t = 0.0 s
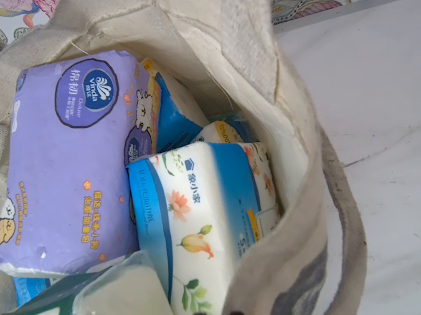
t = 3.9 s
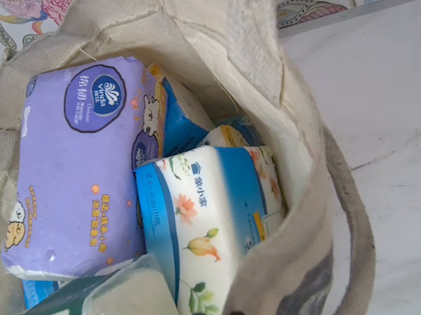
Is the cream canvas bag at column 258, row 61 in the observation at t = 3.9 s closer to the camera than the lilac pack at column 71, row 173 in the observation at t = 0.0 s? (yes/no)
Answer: yes
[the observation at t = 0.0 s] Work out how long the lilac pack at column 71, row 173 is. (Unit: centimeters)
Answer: 12.9 centimeters
